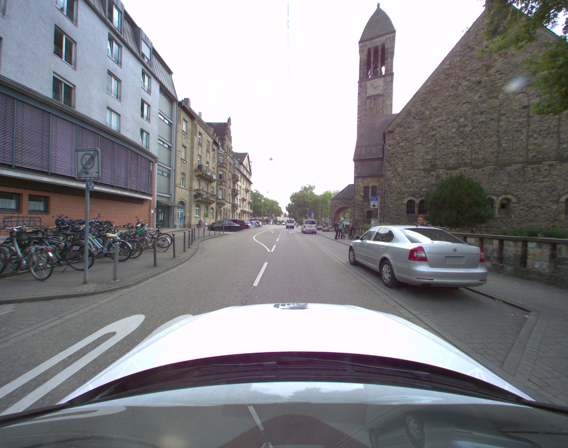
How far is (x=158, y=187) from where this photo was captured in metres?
23.2

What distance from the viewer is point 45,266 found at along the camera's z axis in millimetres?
4869

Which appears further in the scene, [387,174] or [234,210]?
[234,210]

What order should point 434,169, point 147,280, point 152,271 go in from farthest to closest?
point 434,169 → point 152,271 → point 147,280

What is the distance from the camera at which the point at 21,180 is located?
36.2 feet

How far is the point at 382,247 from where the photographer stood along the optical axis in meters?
5.32

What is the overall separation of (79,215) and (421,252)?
760 inches

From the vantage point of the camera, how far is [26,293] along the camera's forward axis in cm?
399

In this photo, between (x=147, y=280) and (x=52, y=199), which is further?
(x=52, y=199)

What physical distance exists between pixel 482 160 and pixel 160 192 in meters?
31.3

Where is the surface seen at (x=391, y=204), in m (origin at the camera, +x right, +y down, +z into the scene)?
(10.29, -1.78, 21.11)

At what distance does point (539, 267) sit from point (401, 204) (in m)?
16.6

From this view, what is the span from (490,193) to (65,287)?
23726mm

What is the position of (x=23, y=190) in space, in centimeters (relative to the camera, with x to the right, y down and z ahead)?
(-1382, -168, 1113)

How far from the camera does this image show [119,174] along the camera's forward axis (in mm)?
16011

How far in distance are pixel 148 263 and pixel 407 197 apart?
70.2 ft

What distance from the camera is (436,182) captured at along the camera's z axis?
1960 centimetres

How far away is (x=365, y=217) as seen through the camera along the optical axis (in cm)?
2436

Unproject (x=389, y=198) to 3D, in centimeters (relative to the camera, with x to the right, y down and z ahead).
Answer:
(1015, -237, 2120)

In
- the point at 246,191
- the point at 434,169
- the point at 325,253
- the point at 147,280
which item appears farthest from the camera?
the point at 246,191

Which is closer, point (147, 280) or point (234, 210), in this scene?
point (147, 280)

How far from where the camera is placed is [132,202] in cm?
1895

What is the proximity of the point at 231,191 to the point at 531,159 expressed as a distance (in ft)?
158
